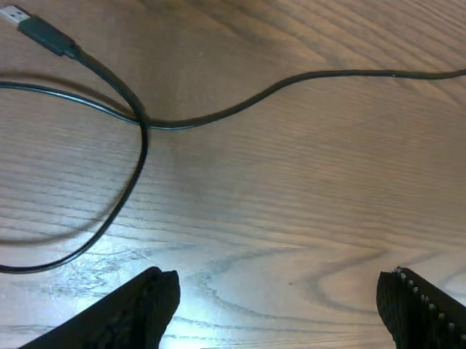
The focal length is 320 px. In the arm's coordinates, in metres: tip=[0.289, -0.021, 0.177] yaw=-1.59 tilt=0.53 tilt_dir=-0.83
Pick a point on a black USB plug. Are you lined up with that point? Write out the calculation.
Black USB plug: at (41, 32)
Where the gripper would land: (190, 193)
Gap right in the image ≈ -0.098 m
Gap up in the image ≈ 0.117 m
Image right, in the arm's axes = (cos(yaw), sin(yaw)) = (cos(-1.59), sin(-1.59)) = (-0.019, -1.000)
Image up, in the arm's axes = (-sin(yaw), cos(yaw)) = (1.000, -0.019)
Move = gap right × image right + gap up × image up = -0.098 × (-0.019, -1.000) + 0.117 × (1.000, -0.019) = (0.119, 0.096) m
Goal = tip + move = (0.289, -0.021) + (0.119, 0.096) = (0.408, 0.075) m
Distance to move = √(0.119² + 0.096²) = 0.153 m
Lined up (within 0.02 m)? 0.153 ≥ 0.02, so no
